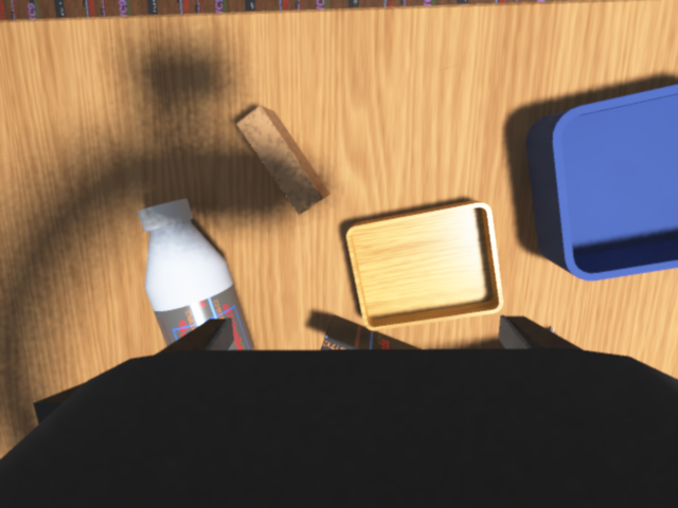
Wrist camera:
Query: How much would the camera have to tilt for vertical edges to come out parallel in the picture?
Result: 76°.
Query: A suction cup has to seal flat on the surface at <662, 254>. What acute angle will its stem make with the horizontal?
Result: 0°.
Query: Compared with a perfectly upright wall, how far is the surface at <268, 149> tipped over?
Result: 90°.
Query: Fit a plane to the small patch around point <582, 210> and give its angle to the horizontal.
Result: 0°.
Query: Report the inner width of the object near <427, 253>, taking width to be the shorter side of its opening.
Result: 2.6 in.
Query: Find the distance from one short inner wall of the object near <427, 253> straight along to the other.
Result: 3.3 in.
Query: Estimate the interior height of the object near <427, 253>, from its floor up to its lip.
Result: 0.6 in.
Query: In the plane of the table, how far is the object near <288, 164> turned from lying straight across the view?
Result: 56°.
